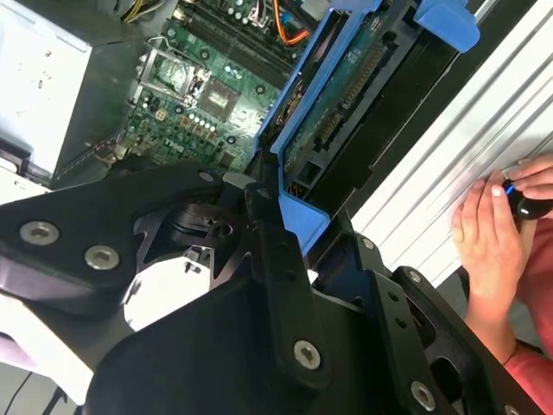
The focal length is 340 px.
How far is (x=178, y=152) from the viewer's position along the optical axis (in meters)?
0.457

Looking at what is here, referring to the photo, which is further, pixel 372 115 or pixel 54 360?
pixel 372 115

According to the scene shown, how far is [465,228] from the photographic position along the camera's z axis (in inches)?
19.09

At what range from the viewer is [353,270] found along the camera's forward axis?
11.0 cm

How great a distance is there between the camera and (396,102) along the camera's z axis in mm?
113

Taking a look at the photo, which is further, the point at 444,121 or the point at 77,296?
the point at 444,121

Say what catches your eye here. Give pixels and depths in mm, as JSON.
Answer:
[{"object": "disk", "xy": [346, 82], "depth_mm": 119}]

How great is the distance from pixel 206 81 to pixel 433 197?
351 millimetres

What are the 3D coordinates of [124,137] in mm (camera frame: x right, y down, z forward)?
(-197, -90, 448)

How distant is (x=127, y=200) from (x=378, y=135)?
8.3 centimetres

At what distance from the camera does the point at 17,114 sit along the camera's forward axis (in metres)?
0.296

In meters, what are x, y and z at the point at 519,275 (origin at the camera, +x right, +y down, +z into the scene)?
(0.354, 0.100, 0.489)

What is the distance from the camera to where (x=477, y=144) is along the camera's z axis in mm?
455

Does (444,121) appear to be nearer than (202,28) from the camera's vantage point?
No

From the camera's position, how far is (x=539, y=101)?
0.424m

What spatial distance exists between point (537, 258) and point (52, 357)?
0.788 meters

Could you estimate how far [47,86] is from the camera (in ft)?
0.930

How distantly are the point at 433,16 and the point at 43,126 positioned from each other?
1.060 ft
